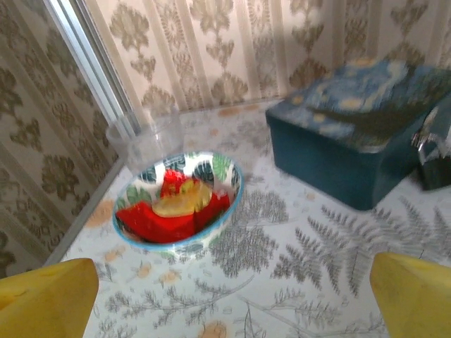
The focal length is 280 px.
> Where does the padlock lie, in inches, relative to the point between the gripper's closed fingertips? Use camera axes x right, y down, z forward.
[7.4, -1.4, 6.1]
